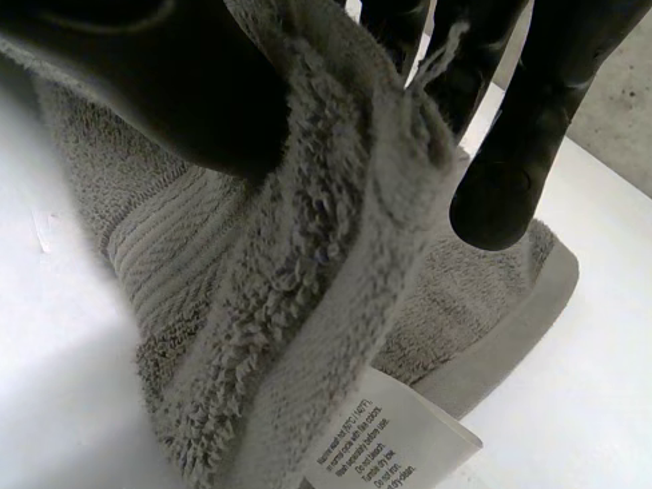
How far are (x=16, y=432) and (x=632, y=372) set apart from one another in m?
0.297

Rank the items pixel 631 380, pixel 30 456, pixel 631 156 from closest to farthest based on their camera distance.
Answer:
pixel 30 456, pixel 631 380, pixel 631 156

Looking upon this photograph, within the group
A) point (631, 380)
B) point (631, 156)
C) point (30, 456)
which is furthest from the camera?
point (631, 156)

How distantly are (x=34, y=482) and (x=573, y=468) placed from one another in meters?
0.204

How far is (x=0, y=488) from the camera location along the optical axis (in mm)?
128

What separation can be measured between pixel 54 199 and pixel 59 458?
9.7 centimetres

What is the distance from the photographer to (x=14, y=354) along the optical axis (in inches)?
6.00

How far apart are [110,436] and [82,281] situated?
0.056 m

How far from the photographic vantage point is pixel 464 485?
19.3 cm

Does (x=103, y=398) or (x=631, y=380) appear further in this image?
(x=631, y=380)

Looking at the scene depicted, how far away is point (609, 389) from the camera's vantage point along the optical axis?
10.68 inches

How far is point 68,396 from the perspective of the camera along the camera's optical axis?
0.492ft

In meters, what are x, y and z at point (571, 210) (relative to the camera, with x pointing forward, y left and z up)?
(0.457, -0.213, 0.030)

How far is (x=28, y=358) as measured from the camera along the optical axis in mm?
153

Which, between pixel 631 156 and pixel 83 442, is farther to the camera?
pixel 631 156

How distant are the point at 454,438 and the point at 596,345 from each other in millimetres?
212

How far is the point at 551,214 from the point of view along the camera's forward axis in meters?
0.428

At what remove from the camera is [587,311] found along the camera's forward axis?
0.321 metres

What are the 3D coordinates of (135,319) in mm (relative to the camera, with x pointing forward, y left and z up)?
(173, 63, -25)

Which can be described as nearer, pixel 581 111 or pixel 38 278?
pixel 38 278

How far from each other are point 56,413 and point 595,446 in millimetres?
222

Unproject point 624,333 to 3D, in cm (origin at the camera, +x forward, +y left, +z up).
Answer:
(32.1, -18.3, -5.5)

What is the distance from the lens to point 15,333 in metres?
0.157
